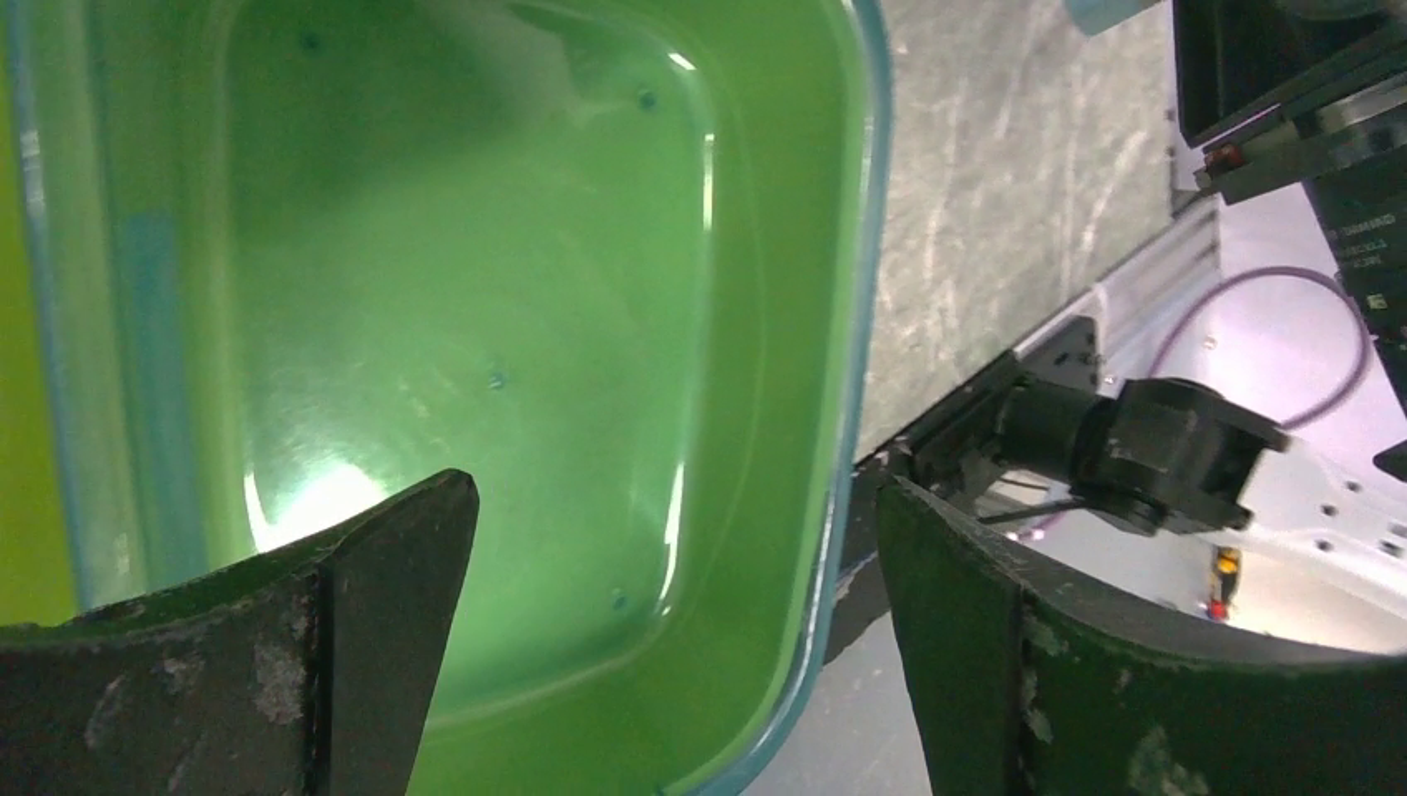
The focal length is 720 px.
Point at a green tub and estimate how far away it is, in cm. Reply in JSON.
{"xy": [447, 232], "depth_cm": 28.2}
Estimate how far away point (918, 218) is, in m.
0.421
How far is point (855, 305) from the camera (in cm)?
28.9
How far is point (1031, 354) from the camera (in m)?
0.505
